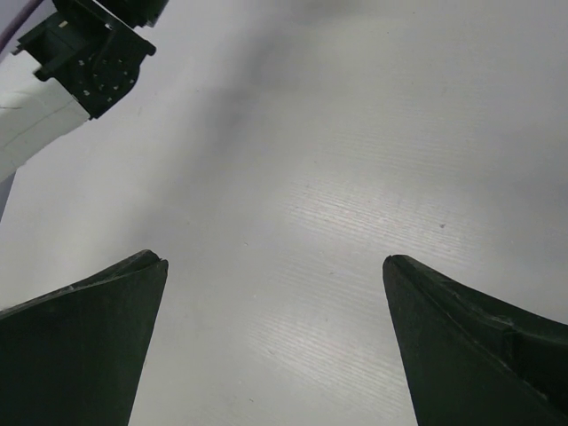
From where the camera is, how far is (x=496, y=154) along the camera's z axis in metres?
0.344

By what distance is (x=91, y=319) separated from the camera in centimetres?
9.3

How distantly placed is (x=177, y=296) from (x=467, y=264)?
0.332 m

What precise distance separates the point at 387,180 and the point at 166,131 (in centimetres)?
31.1

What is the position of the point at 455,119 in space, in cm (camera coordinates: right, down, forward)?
(16.3, -8.9, 36.3)

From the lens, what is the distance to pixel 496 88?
35.1 centimetres

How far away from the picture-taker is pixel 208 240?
1.536 ft

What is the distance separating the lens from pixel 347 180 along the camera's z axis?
1.318ft

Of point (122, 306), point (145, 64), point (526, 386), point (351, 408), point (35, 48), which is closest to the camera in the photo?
point (526, 386)

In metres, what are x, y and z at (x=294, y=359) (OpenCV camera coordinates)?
(0.011, 0.153, 0.400)

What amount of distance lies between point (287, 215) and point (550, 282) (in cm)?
24.9

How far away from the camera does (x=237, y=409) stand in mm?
419

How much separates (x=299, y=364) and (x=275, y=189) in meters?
0.190

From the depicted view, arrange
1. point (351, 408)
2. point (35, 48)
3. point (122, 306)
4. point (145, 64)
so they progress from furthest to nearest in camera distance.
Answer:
1. point (145, 64)
2. point (351, 408)
3. point (35, 48)
4. point (122, 306)

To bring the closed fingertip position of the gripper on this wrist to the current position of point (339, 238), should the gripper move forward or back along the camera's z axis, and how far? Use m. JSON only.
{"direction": "forward", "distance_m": 0.248}

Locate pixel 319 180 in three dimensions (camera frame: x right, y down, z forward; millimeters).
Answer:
(38, -35, 415)

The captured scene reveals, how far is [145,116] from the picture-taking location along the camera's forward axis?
0.548 metres

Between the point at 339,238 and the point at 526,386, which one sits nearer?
the point at 526,386

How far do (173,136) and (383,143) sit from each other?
28.5 centimetres

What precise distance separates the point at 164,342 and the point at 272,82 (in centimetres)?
34.7

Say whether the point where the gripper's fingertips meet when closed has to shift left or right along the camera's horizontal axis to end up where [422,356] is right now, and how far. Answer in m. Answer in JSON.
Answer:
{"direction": "right", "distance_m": 0.044}

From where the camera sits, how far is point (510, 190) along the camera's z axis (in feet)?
1.100

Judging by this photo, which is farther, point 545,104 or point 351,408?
point 351,408

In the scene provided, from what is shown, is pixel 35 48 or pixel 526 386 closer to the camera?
pixel 526 386

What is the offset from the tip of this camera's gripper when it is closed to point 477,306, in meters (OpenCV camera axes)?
(0.050, 0.004, -0.060)

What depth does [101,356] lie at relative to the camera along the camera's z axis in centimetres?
9.8

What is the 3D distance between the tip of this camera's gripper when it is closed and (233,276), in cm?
30.6
